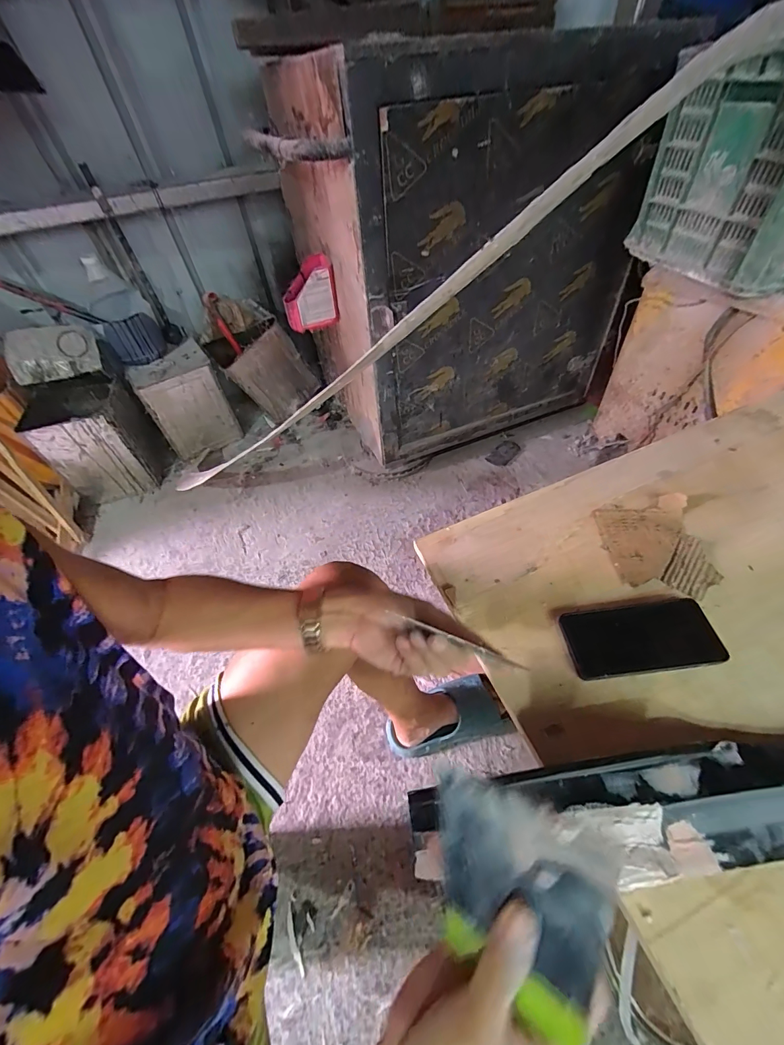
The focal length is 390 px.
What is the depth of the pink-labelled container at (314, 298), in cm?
100.8
